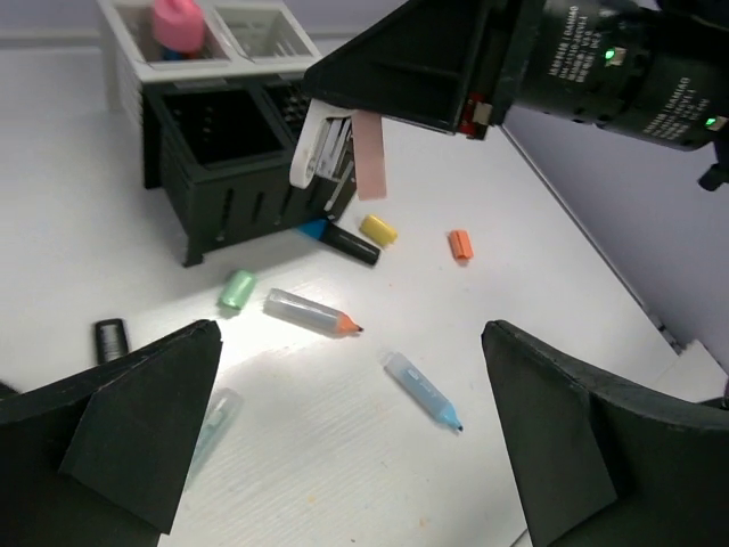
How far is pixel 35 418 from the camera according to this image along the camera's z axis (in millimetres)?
70

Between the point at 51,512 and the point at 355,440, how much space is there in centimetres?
36.4

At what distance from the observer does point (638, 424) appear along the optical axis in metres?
0.07

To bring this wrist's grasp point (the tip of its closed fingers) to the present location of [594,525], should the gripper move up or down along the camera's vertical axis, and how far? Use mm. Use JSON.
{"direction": "down", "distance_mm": 29}

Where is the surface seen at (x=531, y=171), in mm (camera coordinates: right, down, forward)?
(279, -185, 757)

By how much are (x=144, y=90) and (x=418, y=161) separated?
0.39m

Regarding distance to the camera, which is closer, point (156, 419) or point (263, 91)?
point (156, 419)

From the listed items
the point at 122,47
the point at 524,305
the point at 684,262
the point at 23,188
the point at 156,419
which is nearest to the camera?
the point at 156,419

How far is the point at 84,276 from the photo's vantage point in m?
0.39

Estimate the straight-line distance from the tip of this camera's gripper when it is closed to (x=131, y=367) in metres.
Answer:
0.07

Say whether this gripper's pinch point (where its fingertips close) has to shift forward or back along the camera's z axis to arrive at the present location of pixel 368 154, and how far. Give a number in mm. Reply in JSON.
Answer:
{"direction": "forward", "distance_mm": 87}

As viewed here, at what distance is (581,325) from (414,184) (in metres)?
0.30

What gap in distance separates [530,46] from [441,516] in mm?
392

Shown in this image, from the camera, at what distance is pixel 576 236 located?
717 millimetres

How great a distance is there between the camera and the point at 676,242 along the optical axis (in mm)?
675

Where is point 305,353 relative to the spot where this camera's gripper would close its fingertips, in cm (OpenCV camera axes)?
(-5.5, 5.6, 29.0)

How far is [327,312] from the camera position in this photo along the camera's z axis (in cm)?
45.7

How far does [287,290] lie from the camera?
46.5 cm

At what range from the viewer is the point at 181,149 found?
1.112 feet

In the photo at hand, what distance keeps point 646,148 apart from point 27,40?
2.702ft

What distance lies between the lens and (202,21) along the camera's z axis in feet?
1.31

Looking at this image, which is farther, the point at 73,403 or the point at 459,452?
the point at 459,452

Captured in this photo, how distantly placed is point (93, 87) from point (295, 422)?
42.7cm

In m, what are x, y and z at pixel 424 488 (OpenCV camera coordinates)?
(0.054, 0.198, 0.421)

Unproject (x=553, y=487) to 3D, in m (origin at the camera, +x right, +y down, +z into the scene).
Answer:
(0.041, 0.045, 0.097)

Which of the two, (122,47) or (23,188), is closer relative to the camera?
(122,47)

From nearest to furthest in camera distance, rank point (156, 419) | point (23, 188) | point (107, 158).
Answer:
point (156, 419)
point (23, 188)
point (107, 158)
